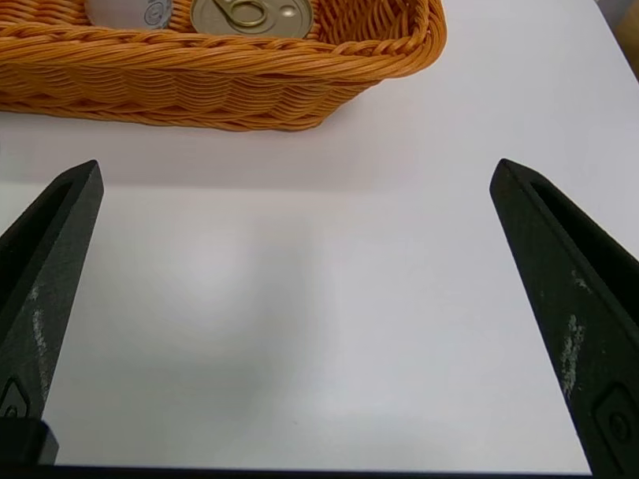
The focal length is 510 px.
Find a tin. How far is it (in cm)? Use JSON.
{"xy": [248, 5], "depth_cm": 28.7}
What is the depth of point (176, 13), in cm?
33.3
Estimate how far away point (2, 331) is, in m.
0.07
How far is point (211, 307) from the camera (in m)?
0.25
